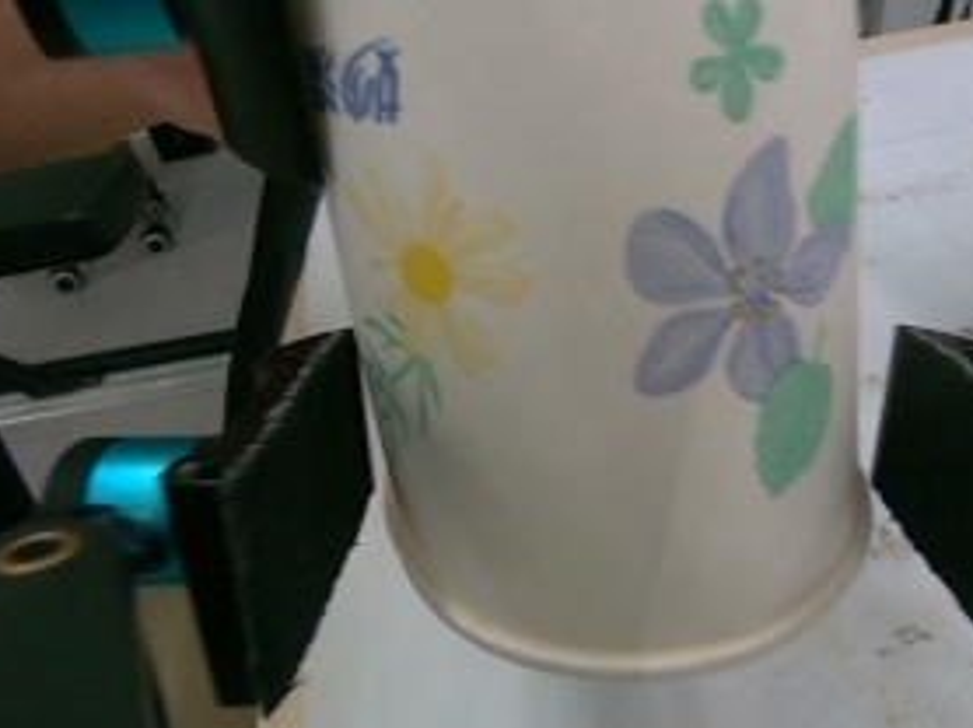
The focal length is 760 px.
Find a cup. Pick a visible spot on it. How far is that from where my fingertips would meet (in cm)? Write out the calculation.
Where the fingertips would meet: pixel (622, 463), depth ≈ 11.2 cm
Cup: pixel (596, 197), depth ≈ 7.2 cm
Ahead = object depth - fingertip depth = 7.2 - 11.2 = -4.0 cm
Right of the fingertips ≈ -0.6 cm
Down from the fingertips ≈ -2.7 cm
Distance = √(ahead² + right² + down²) = √((-4.0)² + (-0.6)² + (-2.7)²) = 4.9 cm
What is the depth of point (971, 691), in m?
0.19
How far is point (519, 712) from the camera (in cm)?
19.9
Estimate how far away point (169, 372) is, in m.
1.44
